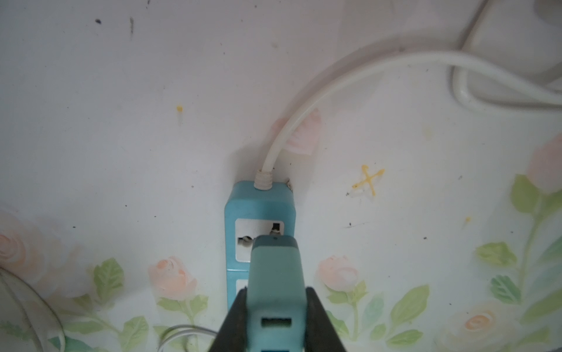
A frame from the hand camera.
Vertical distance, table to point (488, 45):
0 millimetres.
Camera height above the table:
150 millimetres.
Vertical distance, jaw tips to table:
79 millimetres.
